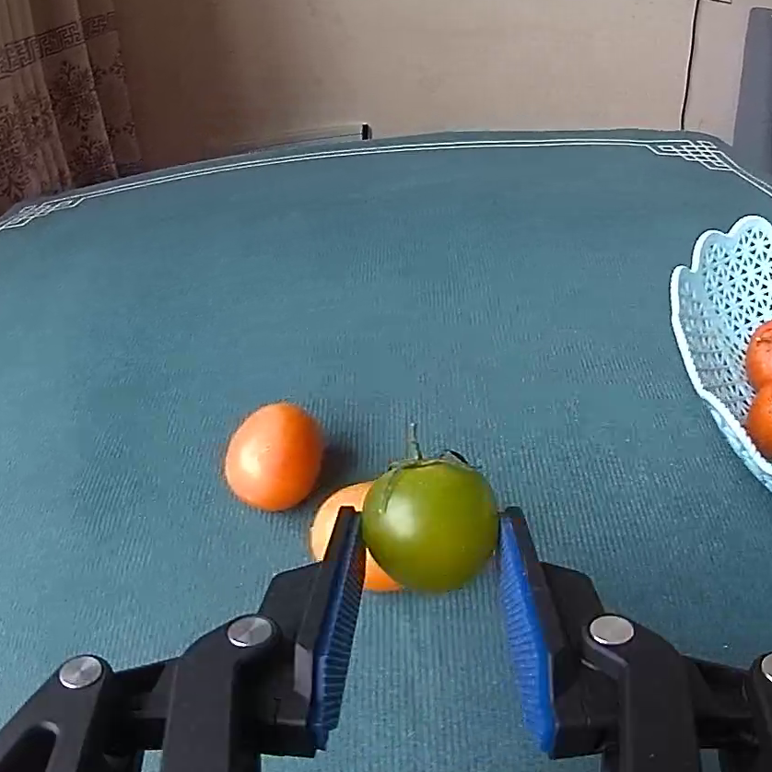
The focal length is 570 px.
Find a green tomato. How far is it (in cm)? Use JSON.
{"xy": [429, 518], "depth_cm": 11.2}
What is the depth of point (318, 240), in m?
0.36
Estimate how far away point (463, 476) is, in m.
0.12
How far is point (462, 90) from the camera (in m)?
1.32
